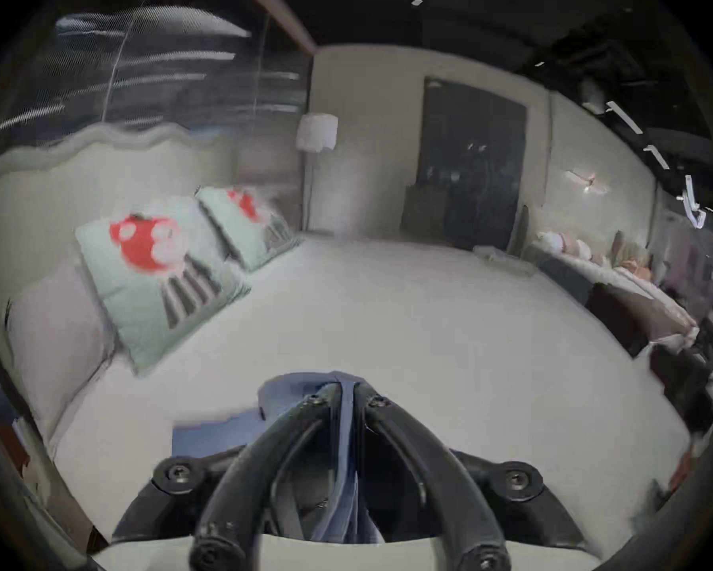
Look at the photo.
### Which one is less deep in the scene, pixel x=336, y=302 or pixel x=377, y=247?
pixel x=336, y=302

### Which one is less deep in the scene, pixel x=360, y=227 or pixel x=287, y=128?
pixel x=287, y=128

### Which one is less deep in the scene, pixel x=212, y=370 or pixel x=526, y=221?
pixel x=212, y=370

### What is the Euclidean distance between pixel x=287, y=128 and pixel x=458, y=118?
1.99 m

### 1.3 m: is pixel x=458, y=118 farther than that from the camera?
yes

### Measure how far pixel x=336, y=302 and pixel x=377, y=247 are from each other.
0.59 m

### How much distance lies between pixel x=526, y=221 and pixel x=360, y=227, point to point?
2.22 m

